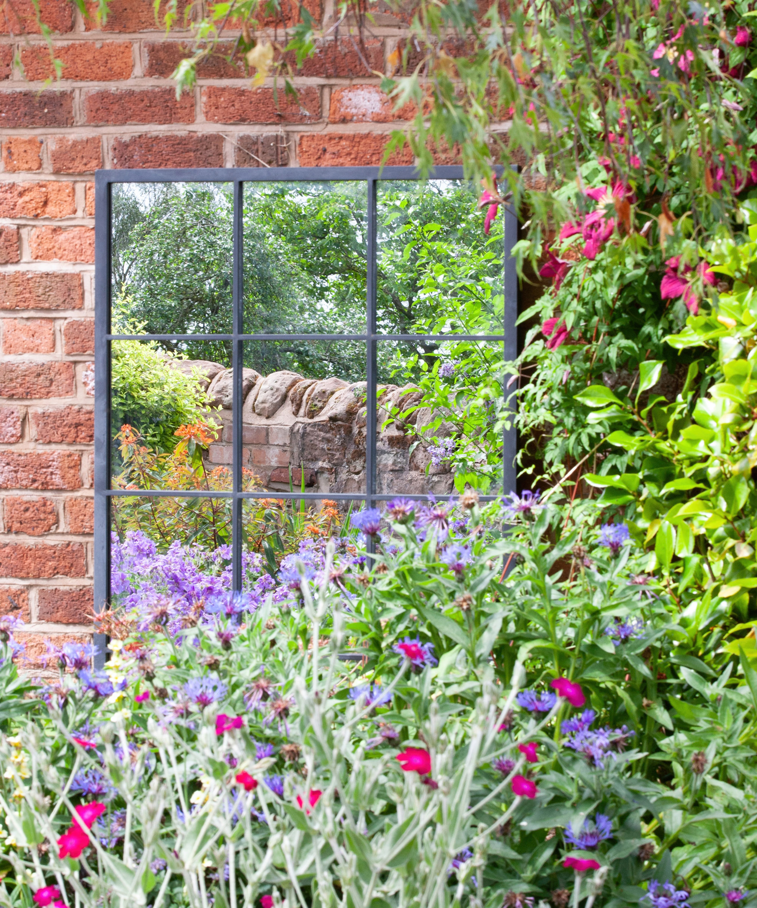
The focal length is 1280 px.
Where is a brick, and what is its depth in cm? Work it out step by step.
Location: (259, 105)
Endpoints: (203, 103), (320, 107)
Span in pixels = sqrt((320 - 203)^2 + (107 - 103)^2) = 117 px
Actual span ≈ 21.5 cm
Distance from the camera = focal length * actual span / span in pixels = 1280 * 21.5 / 117 = 235.2 cm
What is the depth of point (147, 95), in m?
2.37
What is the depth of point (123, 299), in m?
2.39
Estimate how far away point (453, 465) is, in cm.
236.6
